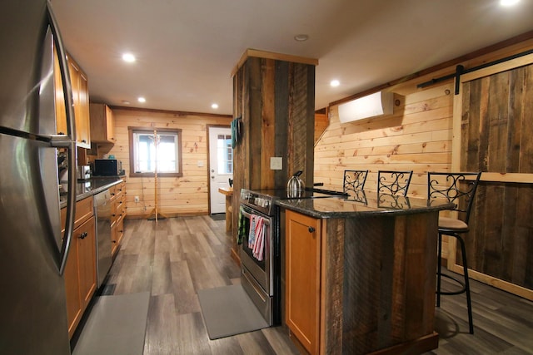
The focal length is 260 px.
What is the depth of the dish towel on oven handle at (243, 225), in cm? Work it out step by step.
Edges: (243, 206), (240, 244)
Actual size ≈ 36.2 cm
Size in pixels = √((243 - 240)² + (244 - 206)²) = 38 px
Depth = focal length · actual size / size in pixels = 260 · 36.2 / 38 = 247.7 cm
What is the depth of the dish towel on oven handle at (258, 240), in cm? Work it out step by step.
Edges: (258, 215), (256, 259)
Actual size ≈ 33.9 cm
Size in pixels = √((258 - 256)² + (259 - 215)²) = 44 px
Depth = focal length · actual size / size in pixels = 260 · 33.9 / 44 = 200.3 cm
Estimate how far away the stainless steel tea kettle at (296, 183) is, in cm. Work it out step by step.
Edges: (296, 171), (296, 193)
Actual size ≈ 21.4 cm
Size in pixels = 193 - 171 = 22 px
Depth = focal length · actual size / size in pixels = 260 · 21.4 / 22 = 252.9 cm
